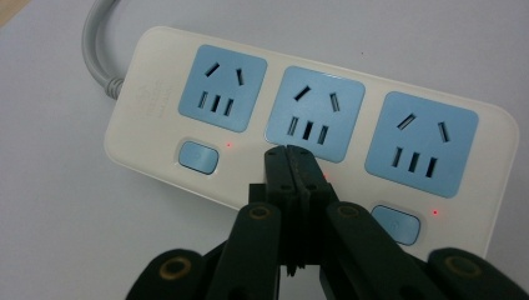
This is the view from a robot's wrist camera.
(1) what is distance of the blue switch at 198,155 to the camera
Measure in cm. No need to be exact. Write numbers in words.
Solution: Twelve centimetres
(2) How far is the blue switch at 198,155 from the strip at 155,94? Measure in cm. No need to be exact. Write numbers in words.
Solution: Four centimetres
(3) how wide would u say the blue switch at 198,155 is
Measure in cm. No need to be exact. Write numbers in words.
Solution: One centimetre
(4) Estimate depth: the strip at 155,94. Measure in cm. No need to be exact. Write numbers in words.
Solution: Thirteen centimetres
